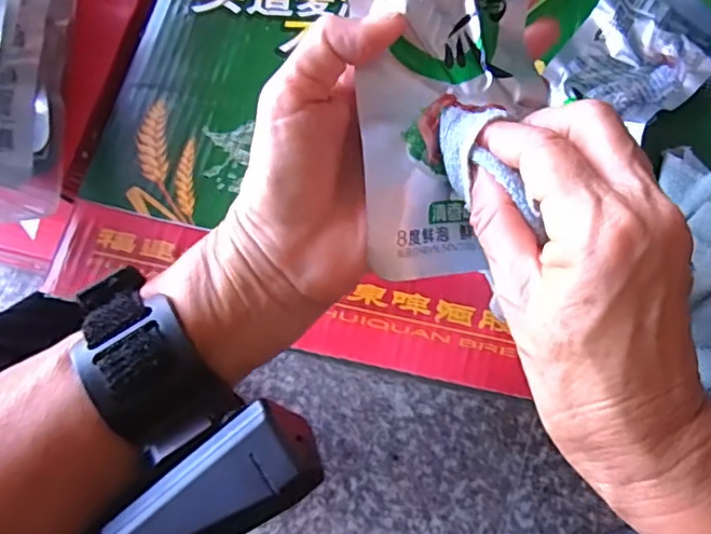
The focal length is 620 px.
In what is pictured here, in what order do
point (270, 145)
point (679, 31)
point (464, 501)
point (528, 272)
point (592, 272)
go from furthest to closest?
point (464, 501) → point (679, 31) → point (270, 145) → point (528, 272) → point (592, 272)

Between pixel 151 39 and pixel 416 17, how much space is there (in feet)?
0.750

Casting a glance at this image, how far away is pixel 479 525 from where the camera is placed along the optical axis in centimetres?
64.4

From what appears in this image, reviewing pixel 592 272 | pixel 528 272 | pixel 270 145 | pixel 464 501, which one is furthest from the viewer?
pixel 464 501

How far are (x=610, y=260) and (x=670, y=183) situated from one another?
0.602ft

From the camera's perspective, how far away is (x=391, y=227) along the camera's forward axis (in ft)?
0.788

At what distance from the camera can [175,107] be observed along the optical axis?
14.89 inches

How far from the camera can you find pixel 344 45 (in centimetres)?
22.5

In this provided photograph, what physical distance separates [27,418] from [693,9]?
0.388 m

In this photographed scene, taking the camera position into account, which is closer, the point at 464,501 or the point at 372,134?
the point at 372,134

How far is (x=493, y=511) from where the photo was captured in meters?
0.642

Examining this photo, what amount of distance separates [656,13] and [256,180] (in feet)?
0.878

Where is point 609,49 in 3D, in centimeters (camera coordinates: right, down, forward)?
(15.2, -13.0, 34.1)

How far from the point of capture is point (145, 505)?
22.8 centimetres

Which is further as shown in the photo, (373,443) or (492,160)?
(373,443)

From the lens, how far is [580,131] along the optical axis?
0.674ft

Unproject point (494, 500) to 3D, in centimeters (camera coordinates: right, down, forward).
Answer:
(14.4, 23.4, 64.3)

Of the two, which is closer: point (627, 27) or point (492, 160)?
point (492, 160)

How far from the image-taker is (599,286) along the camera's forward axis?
180mm

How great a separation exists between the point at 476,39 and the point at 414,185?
0.065m

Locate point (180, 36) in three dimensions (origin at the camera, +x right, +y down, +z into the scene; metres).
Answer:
(-0.108, -0.146, 0.391)

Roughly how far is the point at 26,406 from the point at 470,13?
212 millimetres

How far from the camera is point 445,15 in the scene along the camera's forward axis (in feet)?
0.768
